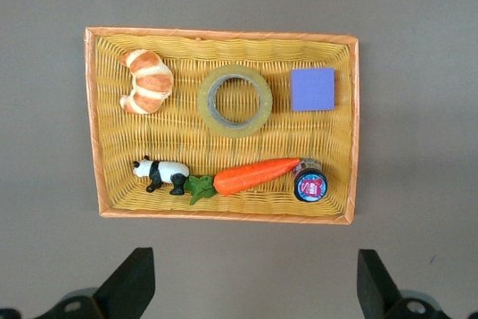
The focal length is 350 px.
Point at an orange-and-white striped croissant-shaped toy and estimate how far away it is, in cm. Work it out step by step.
Position in the image: (152, 79)
Endpoints: (146, 50), (146, 113)
Apparent size = 113 - 50 = 63 px
True size: about 9.5 cm
Depth = focal length * true size / apparent size = 350 * 9.5 / 63 = 52.8 cm
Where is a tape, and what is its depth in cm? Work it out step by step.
Position in the image: (232, 130)
Endpoints: (208, 75), (261, 127)
Apparent size = sqrt((261 - 208)^2 + (127 - 75)^2) = 74 px
True size: about 11.0 cm
Depth = focal length * true size / apparent size = 350 * 11.0 / 74 = 52.0 cm
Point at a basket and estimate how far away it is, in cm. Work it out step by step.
Position in the image: (172, 134)
Endpoints: (90, 121), (357, 129)
Apparent size = sqrt((357 - 90)^2 + (129 - 121)^2) = 267 px
True size: about 39.6 cm
Depth = focal length * true size / apparent size = 350 * 39.6 / 267 = 51.9 cm
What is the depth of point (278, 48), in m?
0.520
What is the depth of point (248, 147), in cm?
57.7
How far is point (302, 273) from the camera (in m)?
0.613
